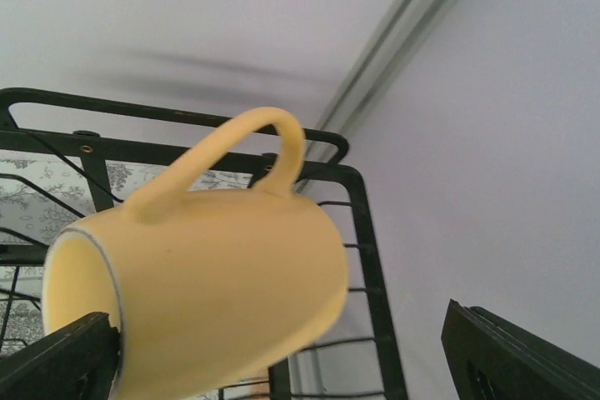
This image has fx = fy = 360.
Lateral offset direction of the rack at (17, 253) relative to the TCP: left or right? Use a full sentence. In the photo, the rack is found to the left of the gripper.
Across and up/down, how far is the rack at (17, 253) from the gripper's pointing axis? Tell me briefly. Go 23.1cm left and 9.7cm down.
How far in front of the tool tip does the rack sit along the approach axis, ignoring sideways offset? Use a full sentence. Measured along the approach axis, the fingertips are short of the rack by 17.6cm.
